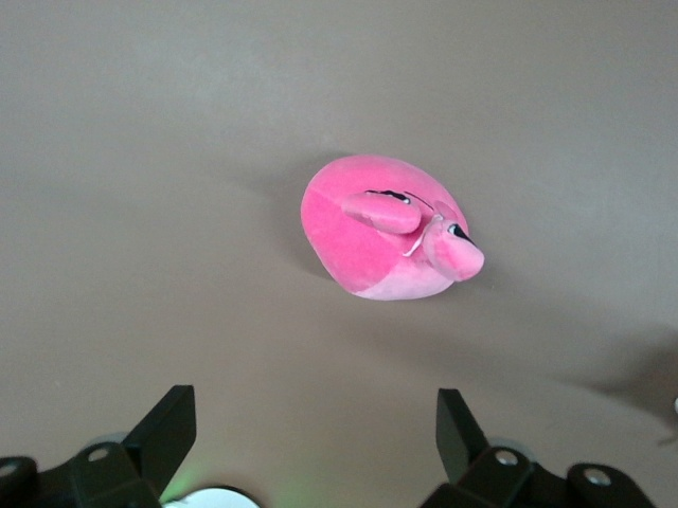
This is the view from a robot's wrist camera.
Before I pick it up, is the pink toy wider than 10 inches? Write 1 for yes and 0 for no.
0
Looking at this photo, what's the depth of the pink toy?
12.6 inches.
